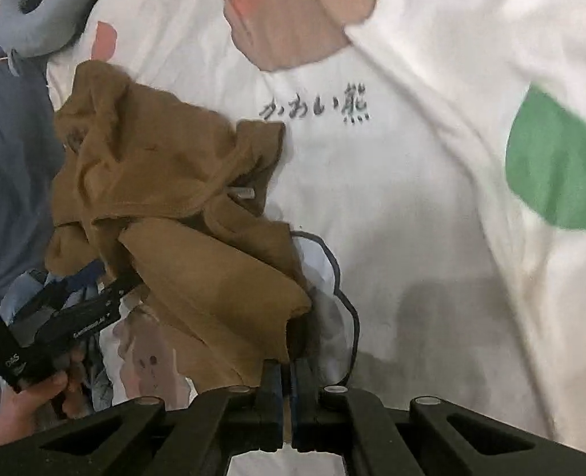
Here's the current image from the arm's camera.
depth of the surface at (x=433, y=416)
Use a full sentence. The surface at (x=433, y=416) has a depth from the camera of 78 mm.
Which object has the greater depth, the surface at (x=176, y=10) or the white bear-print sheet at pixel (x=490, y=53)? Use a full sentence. Between the white bear-print sheet at pixel (x=490, y=53) and the surface at (x=176, y=10), the one that lies farther from the camera is the surface at (x=176, y=10).
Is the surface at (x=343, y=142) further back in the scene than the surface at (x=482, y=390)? yes
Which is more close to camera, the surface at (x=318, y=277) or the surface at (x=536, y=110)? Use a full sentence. Of the two, the surface at (x=318, y=277) and the surface at (x=536, y=110), the one nearest the camera is the surface at (x=536, y=110).
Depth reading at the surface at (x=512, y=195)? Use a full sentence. The surface at (x=512, y=195) lies at roughly 155 mm from the camera.
